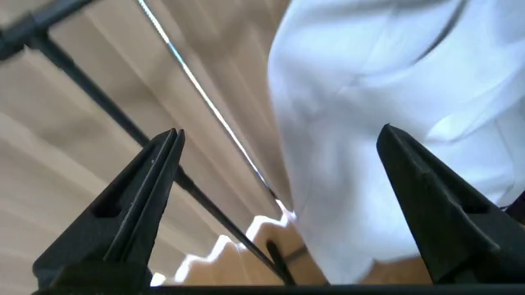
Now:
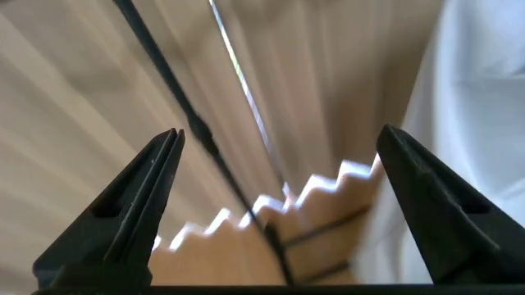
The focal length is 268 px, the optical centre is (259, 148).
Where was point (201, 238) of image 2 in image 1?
[205, 265]
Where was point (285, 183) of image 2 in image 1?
[278, 200]
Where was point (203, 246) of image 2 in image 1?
[208, 272]
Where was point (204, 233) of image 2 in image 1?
[207, 260]
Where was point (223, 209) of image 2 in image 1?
[221, 235]
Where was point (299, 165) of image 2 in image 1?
[288, 179]
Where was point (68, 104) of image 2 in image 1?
[48, 158]
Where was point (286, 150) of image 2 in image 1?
[271, 167]
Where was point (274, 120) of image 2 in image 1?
[253, 141]
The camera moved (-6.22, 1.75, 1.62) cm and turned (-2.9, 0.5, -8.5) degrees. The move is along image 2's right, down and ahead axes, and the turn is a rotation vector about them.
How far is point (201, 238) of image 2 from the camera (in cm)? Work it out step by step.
Match in image 1: (205, 265)
Lens distortion: small
With the camera's turn undone = (205, 265) rotated by (2.9, -0.5, 8.5) degrees = (188, 240)
Shift in x = 188 − 201 = -13 px
Pixels from centre = 188 − 259 = -71 px
Depth = (focal length × move right − pixels from centre × move ahead) / shift = (268 × (-6.22) − (-71) × 1.62) / (-13) = (-1666.96 − (-115.02)) / (-13) = -1551.94 / (-13) = 119.4 cm
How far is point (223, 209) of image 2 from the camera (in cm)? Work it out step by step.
Match in image 1: (221, 235)
Lens distortion: small
With the camera's turn undone = (221, 235) rotated by (2.9, -0.5, 8.5) degrees = (208, 214)
Shift in x = 208 − 223 = -15 px
Pixels from centre = 208 − 259 = -51 px
Depth = (focal length × move right − pixels from centre × move ahead) / shift = (268 × (-6.22) − (-51) × 1.62) / (-15) = (-1666.96 − (-82.62)) / (-15) = -1584.34 / (-15) = 105.6 cm
